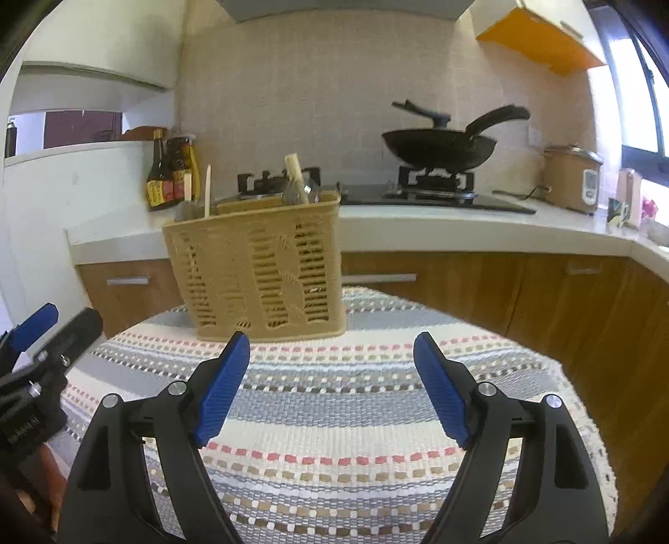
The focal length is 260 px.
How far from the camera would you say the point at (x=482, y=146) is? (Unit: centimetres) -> 47.4 centimeters
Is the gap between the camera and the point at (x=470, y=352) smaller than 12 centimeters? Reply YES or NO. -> NO
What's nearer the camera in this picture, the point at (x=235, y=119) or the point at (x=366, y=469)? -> the point at (x=366, y=469)
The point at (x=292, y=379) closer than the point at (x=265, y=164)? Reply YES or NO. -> YES
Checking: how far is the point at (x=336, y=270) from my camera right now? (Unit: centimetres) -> 25.3 centimeters
